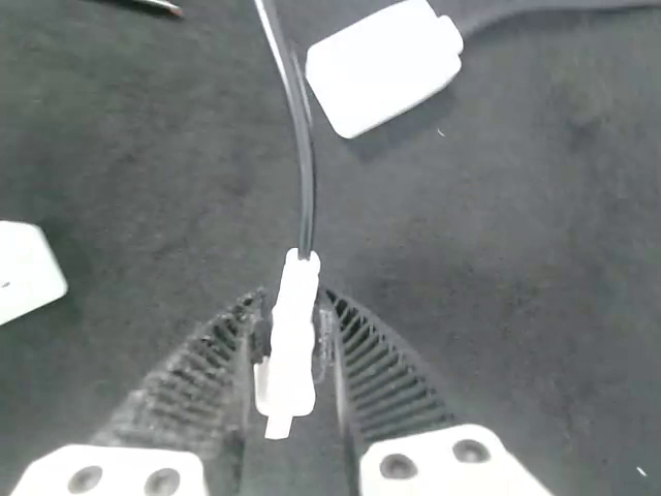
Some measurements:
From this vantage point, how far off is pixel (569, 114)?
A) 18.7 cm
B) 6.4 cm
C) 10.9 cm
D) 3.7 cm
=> A)
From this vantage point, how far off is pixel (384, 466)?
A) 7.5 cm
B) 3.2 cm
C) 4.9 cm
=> A)
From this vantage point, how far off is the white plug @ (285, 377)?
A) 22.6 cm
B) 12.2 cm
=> B)
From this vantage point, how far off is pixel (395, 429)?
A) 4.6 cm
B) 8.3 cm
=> B)
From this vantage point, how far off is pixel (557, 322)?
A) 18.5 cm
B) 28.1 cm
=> A)
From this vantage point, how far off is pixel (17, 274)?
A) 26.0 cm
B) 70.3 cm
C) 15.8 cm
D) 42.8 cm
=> C)
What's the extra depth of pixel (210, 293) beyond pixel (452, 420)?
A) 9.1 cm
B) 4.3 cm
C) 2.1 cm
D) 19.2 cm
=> A)
